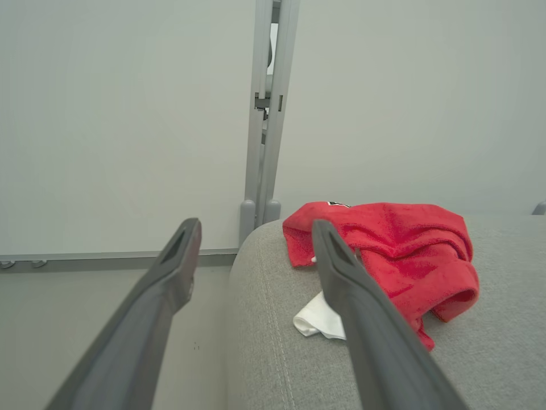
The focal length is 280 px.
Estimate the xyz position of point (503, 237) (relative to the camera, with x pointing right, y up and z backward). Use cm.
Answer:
(33.9, -4.8, -43.3)

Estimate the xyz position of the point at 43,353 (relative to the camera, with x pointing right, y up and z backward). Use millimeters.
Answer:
(-466, -304, -511)

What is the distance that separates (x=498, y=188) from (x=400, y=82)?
1.591 ft

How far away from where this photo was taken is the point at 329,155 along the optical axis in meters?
0.693

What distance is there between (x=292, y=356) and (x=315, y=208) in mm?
155

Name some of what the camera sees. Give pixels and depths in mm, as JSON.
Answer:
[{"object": "grey seat", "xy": [509, 329], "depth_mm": 272}, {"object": "crumpled red garment", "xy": [395, 250], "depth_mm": 268}]

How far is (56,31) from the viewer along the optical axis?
1.480 feet

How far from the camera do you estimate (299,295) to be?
1.017 feet

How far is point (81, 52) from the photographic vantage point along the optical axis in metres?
0.477

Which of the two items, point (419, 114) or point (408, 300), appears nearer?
point (408, 300)

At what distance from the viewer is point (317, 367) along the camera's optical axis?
0.242 meters

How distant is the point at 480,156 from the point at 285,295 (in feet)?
2.459

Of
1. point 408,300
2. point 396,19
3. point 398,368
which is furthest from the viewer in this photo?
point 396,19

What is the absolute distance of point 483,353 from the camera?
24.6cm

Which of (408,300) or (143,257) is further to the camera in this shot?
(143,257)

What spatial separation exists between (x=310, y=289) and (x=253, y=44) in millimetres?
477

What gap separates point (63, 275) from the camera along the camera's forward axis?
0.688m

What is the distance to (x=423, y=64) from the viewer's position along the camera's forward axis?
0.631m
